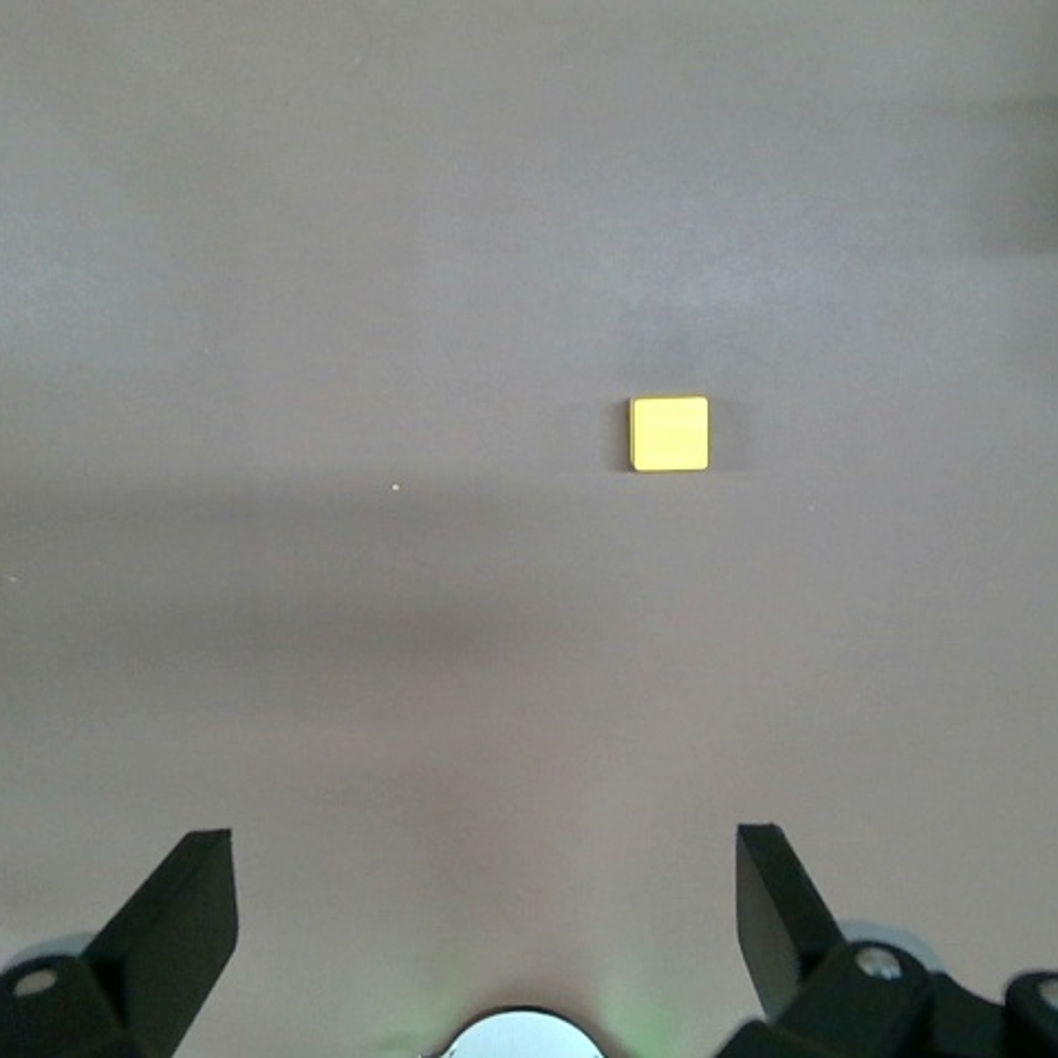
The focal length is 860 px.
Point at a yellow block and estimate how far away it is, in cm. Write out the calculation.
Pixel: (666, 424)
Opposite edges: (631, 434), (708, 434)
Size in the image = 708 - 631 = 77 px
Physical size ≈ 5.2 cm
Distance = focal length · physical size / size in the image = 860 · 5.2 / 77 = 58.1 cm
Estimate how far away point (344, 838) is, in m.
0.703
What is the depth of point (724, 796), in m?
0.682
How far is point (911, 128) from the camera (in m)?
0.583
